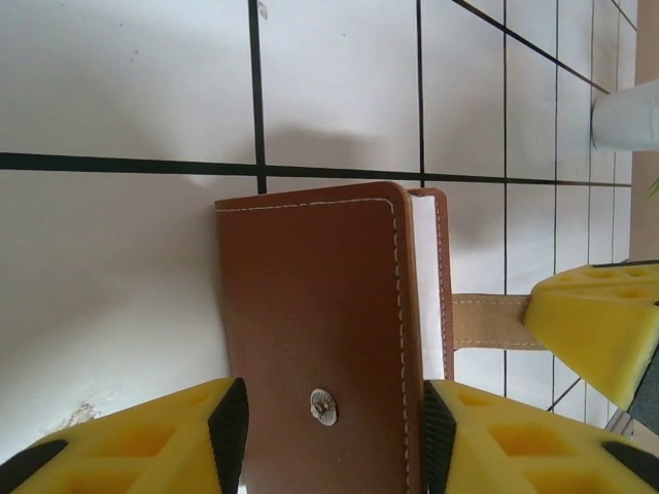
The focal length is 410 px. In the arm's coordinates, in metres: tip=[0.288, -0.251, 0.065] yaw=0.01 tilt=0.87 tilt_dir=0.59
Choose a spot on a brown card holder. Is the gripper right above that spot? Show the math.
Brown card holder: at (319, 301)
Going straight down, the gripper lands at: (237, 360)
Offset right in the image ≈ 0.003 m
Offset up in the image ≈ 0.022 m
Image right, in the arm's axes = (cos(yaw), sin(yaw)) = (cos(0.01), sin(0.01)) = (1.000, 0.010)
Image up, in the arm's axes = (-sin(yaw), cos(yaw)) = (-0.010, 1.000)
Move = offset right · image right + offset up · image up = 0.003 · (1.000, 0.010) + 0.022 · (-0.010, 1.000) = (0.003, 0.022) m
New position = tip + move = (0.288, -0.251) + (0.003, 0.022) = (0.291, -0.229) m
Length of the move = √(0.003² + 0.022²) = 0.022 m
Lined up (within 0.02 m)? 0.022 ≥ 0.02, so no
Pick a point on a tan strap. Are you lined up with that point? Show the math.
Tan strap: at (488, 321)
Going straight down, the gripper lands at: (237, 360)
Offset right in the image ≈ 0.084 m
Offset up in the image ≈ 0.005 m
Image right, in the arm's axes = (cos(yaw), sin(yaw)) = (cos(0.01), sin(0.01)) = (1.000, 0.010)
Image up, in the arm's axes = (-sin(yaw), cos(yaw)) = (-0.010, 1.000)
Move = offset right · image right + offset up · image up = 0.084 · (1.000, 0.010) + 0.005 · (-0.010, 1.000) = (0.084, 0.006) m
New position = tip + move = (0.288, -0.251) + (0.084, 0.006) = (0.372, -0.245) m
Length of the move = √(0.084² + 0.006²) = 0.084 m
Lined up (within 0.02 m)? 0.084 ≥ 0.02, so no
